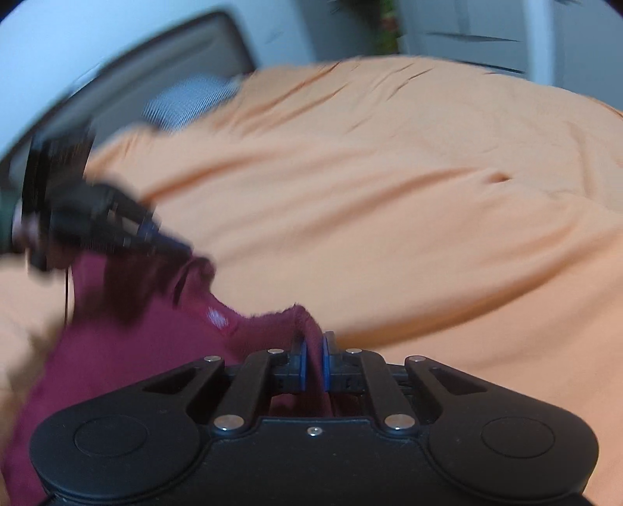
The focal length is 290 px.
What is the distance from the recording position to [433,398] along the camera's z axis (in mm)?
63

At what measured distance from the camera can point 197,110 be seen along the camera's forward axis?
3.819ft

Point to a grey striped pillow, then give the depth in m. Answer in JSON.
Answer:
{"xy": [187, 101], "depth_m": 1.158}

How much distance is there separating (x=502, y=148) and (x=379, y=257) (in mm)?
430

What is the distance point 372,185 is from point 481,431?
234mm

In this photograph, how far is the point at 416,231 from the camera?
0.676 ft

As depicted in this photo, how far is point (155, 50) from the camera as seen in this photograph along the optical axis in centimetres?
109.9

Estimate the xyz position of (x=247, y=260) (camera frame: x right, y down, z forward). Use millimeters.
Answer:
(-62, -3, 255)

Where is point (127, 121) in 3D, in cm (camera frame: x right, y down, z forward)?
(-102.2, -77.4, 118.8)

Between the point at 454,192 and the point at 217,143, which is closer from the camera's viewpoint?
the point at 454,192

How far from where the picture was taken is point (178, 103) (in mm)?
1152

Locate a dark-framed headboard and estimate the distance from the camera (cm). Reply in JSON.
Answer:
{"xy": [187, 55], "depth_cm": 122.2}

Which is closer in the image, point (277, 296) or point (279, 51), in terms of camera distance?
point (277, 296)

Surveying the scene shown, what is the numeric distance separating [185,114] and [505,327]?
1.45m

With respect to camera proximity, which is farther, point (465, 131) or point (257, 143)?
point (465, 131)

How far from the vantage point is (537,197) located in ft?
0.63

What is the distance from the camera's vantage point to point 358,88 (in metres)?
0.79

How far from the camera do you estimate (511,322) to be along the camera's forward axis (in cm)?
14.1

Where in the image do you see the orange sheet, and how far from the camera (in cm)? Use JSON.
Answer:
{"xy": [408, 202], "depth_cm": 22.8}

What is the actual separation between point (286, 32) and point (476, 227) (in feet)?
7.67
